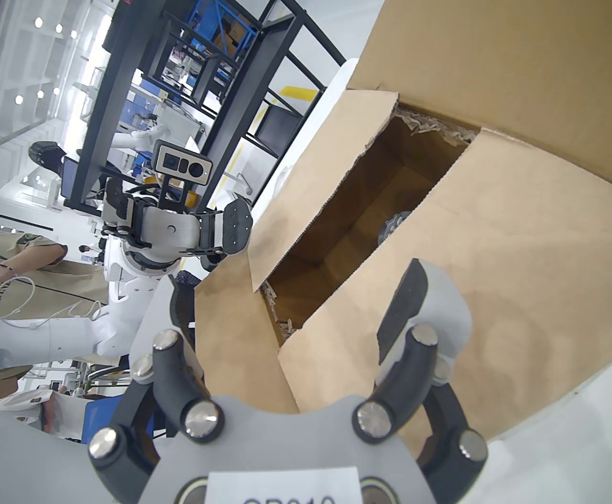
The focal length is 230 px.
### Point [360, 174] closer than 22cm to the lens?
No

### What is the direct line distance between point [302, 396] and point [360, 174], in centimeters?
28.9

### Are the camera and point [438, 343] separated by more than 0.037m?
Yes

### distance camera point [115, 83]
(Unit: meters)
0.512

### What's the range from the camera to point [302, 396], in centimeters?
19.0

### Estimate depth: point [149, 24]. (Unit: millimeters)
566

